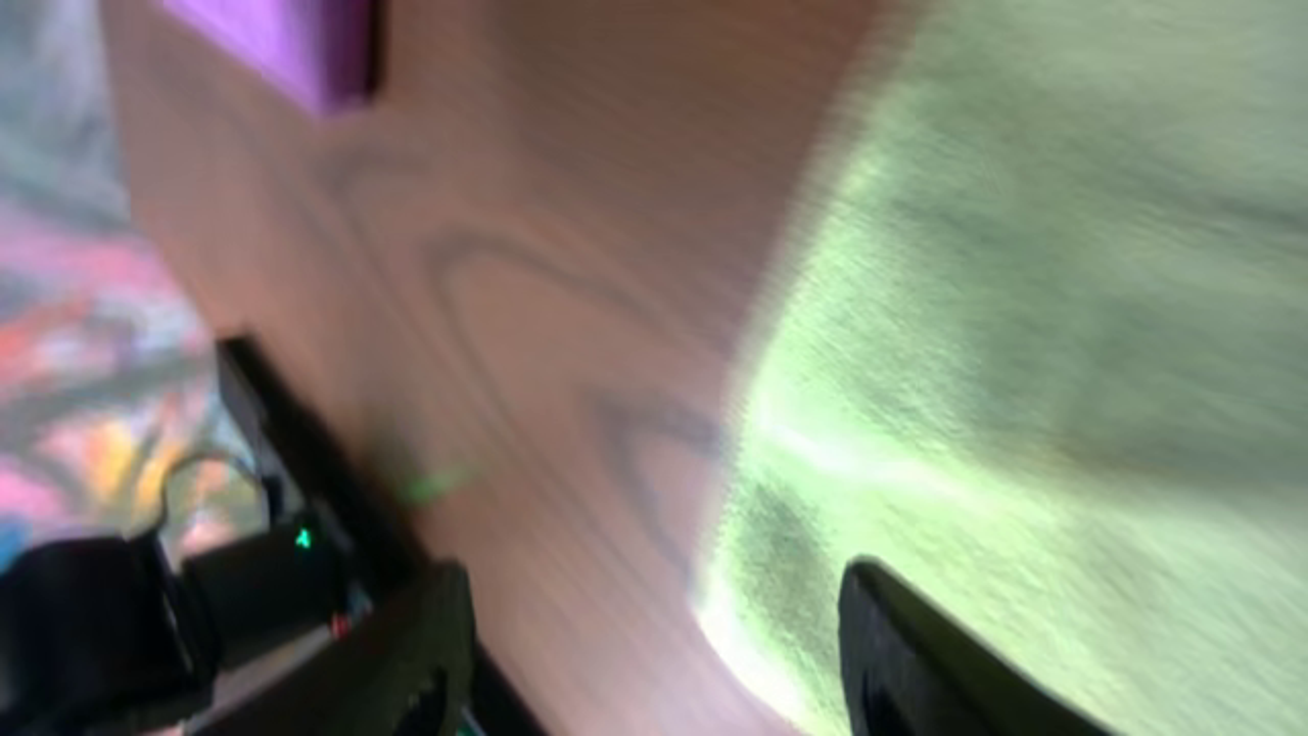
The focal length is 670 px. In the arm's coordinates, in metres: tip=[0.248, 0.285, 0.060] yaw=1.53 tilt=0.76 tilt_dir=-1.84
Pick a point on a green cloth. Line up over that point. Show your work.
Green cloth: at (1024, 428)
Spot straight below the gripper: (874, 459)
Gap right in the picture ≈ 0.028 m
Gap up in the picture ≈ 0.015 m
Picture right, in the arm's axes = (cos(yaw), sin(yaw)) = (cos(1.53), sin(1.53)) = (0.041, 0.999)
Picture up, in the arm's axes = (-sin(yaw), cos(yaw)) = (-0.999, 0.041)
Move = gap right × picture right + gap up × picture up = 0.028 × (0.041, 0.999) + 0.015 × (-0.999, 0.041) = (-0.014, 0.029) m
Target = tip + move = (0.248, 0.285) + (-0.014, 0.029) = (0.234, 0.314) m
Distance to move = √((-0.014)² + 0.029²) = 0.032 m
Already lined up (within 0.02 m)? 0.032 ≥ 0.02, so no
